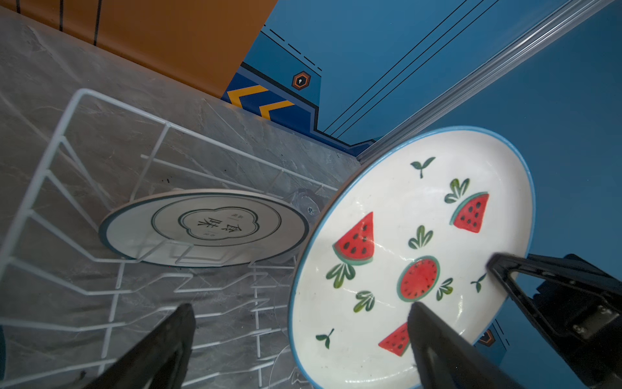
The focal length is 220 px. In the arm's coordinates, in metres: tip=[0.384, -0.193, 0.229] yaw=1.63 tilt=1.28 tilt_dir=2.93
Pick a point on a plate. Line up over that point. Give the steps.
Plate: at (435, 207)
Where the gripper would land: (154, 359)
Error right in the picture ≈ 0.086 m
Error up in the picture ≈ 0.070 m
Picture right, in the arm's axes = (cos(yaw), sin(yaw)) = (cos(1.63), sin(1.63)) = (-0.059, 0.998)
Picture up, in the arm's axes = (-sin(yaw), cos(yaw)) = (-0.998, -0.059)
Move = error right · picture right + error up · picture up = 0.086 · (-0.059, 0.998) + 0.070 · (-0.998, -0.059) = (-0.075, 0.082) m
New position = tip + move = (0.384, -0.193) + (-0.075, 0.082) = (0.309, -0.111) m
Distance to move = √((-0.075)² + 0.082²) = 0.111 m
Lined up before moving (within 0.02 m)? 0.111 ≥ 0.02, so no
